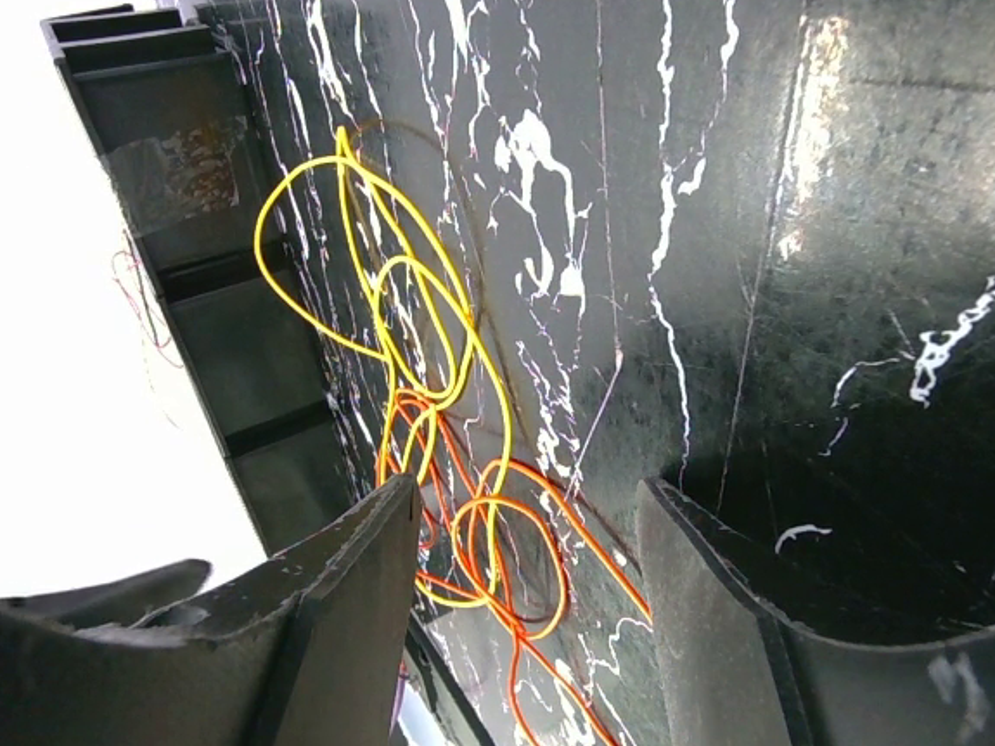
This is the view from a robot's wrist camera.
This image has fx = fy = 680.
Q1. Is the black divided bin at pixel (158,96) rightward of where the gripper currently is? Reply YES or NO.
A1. NO

